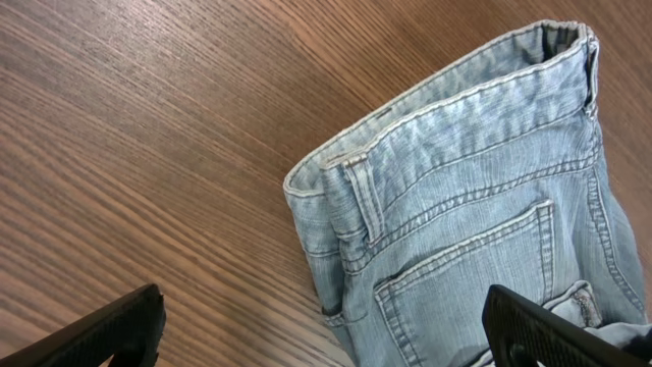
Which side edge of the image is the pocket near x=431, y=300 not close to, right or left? Left
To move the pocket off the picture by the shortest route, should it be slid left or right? Right
